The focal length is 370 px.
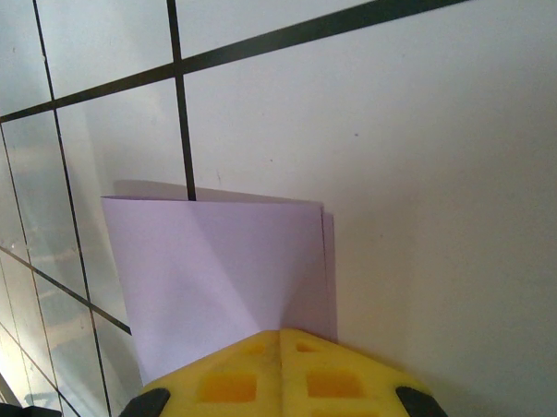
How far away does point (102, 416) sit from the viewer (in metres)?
0.209

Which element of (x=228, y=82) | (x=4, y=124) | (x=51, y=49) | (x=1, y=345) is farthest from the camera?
(x=1, y=345)

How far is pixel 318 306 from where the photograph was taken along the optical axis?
8.4 centimetres

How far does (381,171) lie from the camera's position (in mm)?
68

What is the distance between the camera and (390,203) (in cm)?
6.8

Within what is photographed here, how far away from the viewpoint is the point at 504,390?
0.061m

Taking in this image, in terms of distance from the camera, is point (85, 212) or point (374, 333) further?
point (85, 212)

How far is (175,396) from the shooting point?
6.1 cm

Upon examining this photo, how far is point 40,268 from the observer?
0.772 feet

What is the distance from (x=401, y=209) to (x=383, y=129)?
1.5 cm

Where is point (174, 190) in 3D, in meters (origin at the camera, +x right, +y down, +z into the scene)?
(-0.033, -0.006, 0.113)

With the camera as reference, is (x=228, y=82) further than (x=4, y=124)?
No

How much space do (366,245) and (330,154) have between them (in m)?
0.020

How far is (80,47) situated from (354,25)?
11.7 cm

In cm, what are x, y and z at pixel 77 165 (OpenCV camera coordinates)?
(-9.0, -1.9, 16.1)

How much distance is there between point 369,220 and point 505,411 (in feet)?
0.130

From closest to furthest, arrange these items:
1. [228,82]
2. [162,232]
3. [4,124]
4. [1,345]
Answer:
[228,82]
[162,232]
[4,124]
[1,345]

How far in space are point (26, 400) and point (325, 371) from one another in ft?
1.453

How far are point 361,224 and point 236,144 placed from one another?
0.038 meters

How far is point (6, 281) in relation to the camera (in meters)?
0.317

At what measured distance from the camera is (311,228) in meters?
0.081

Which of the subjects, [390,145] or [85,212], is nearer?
[390,145]

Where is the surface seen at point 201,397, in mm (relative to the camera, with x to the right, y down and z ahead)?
(-14, 35, 66)
